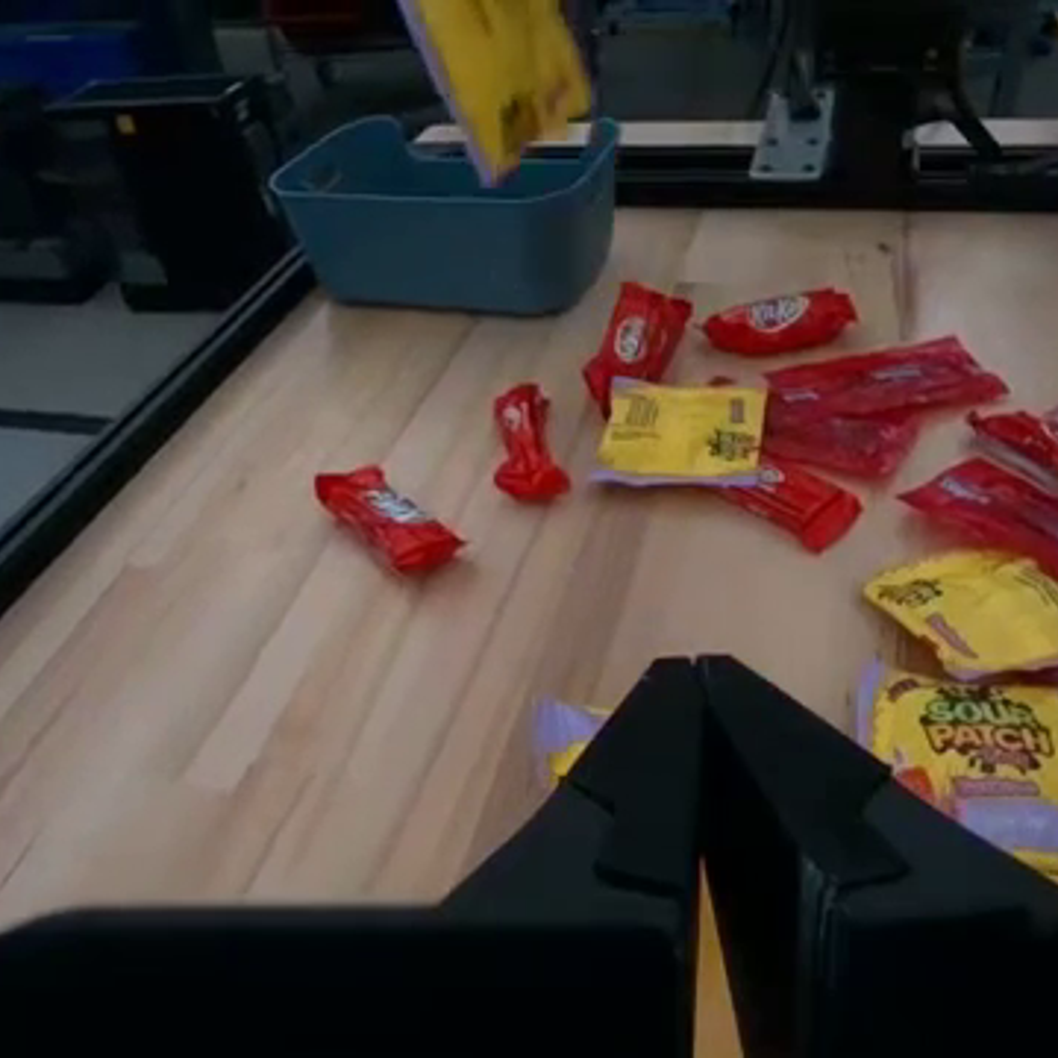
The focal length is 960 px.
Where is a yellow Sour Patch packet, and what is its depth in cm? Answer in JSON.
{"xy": [495, 45], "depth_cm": 36.1}
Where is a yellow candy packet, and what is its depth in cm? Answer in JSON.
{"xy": [686, 427], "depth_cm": 45.9}
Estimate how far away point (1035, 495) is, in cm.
41.4
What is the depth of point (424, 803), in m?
0.329
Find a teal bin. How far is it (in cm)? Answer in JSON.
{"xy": [424, 239], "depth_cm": 55.2}
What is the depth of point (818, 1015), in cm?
6.3
